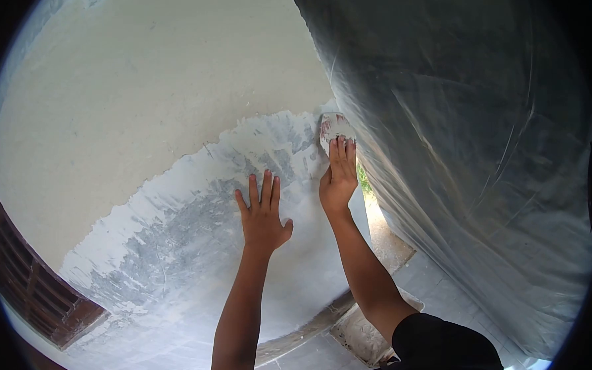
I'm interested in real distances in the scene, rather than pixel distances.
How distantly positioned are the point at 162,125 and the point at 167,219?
0.186 meters

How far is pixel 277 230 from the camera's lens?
40.7 centimetres

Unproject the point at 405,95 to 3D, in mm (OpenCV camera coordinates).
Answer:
(243, -198, 373)

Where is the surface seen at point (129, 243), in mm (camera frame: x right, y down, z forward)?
(-356, 124, 314)

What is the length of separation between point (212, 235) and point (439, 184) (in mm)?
623

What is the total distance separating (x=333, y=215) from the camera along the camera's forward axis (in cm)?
39.4

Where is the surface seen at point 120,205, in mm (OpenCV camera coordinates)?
(-337, 38, 282)

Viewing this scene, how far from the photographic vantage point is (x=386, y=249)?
138.5cm

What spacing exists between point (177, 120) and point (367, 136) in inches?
22.00

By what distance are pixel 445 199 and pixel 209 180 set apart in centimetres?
65.6

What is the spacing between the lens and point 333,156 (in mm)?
383

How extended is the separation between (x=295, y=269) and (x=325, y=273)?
16.4 centimetres

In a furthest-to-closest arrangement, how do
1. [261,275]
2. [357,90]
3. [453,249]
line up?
[453,249] → [357,90] → [261,275]

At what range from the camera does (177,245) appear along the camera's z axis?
375mm

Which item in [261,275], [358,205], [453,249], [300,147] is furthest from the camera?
[453,249]

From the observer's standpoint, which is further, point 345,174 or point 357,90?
point 357,90

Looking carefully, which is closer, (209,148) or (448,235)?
(209,148)

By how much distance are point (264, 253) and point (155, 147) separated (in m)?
0.276

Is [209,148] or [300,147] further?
[300,147]

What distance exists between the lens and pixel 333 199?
0.387 meters

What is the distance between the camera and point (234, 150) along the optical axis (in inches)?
14.04

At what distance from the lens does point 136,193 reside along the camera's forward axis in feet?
0.956

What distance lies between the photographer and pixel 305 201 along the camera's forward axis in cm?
49.1
